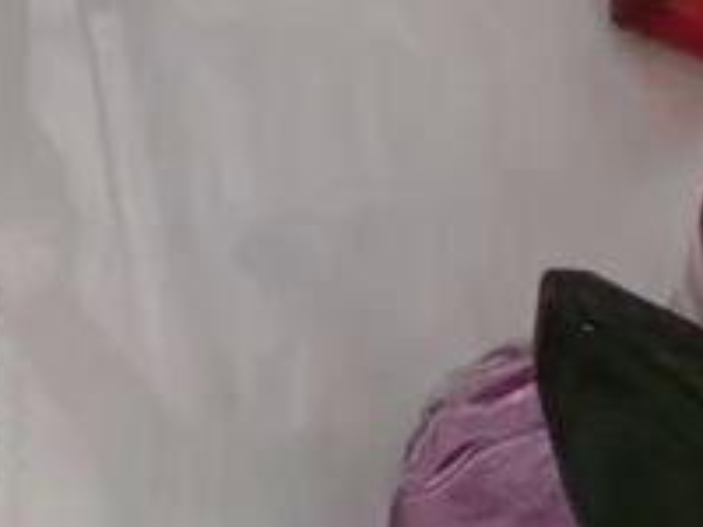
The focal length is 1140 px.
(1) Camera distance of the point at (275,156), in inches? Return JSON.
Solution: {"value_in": 11.6}
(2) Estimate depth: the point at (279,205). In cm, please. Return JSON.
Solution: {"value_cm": 28.5}
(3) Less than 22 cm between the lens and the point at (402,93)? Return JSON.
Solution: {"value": false}
